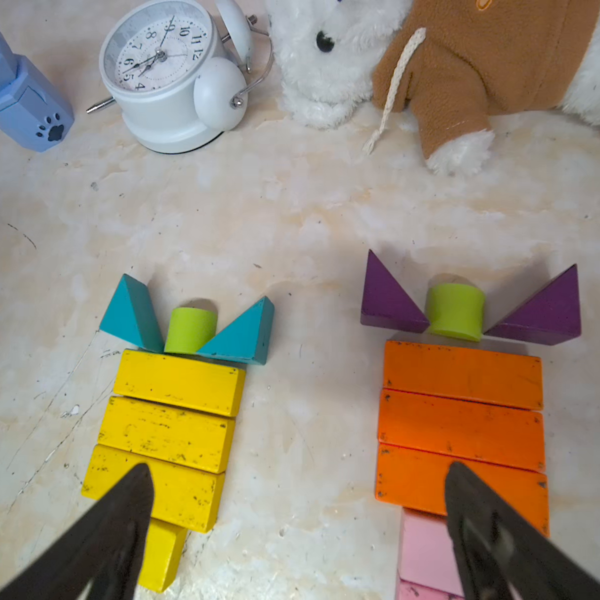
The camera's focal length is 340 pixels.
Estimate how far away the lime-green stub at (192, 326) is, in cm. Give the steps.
Real size ≈ 3.1 cm
Edge pixels: (188, 353), (195, 308)
Size in the image = √((195 - 188)² + (353 - 308)²) = 46 px
Distance = focal length × real size / size in the image = 340 × 3.1 / 46 = 22.9 cm
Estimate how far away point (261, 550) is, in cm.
20.8
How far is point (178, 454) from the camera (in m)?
0.218
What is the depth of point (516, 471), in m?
0.186
